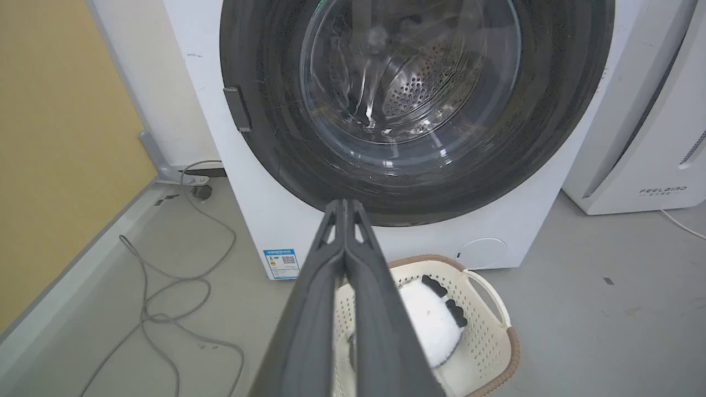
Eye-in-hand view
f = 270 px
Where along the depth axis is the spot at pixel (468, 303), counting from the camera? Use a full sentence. The photo places the spot at pixel (468, 303) at a depth of 50.1 cm.
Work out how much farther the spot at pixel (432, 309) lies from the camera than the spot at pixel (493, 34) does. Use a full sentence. The depth gap between the spot at pixel (493, 34) and the farther spot at pixel (432, 309) is 13.0 cm.
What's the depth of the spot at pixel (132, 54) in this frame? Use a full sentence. The photo places the spot at pixel (132, 54) at a depth of 80.8 cm.
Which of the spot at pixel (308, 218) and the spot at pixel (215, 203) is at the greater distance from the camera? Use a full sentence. Comparing the spot at pixel (308, 218) with the spot at pixel (215, 203), the object at greater depth is the spot at pixel (215, 203).
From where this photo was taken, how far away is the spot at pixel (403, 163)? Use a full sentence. Measured from the camera, the spot at pixel (403, 163) is 48.2 cm away.
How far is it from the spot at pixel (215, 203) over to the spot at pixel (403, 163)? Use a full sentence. The estimated distance from the spot at pixel (403, 163) to the spot at pixel (215, 203) is 78.4 cm.
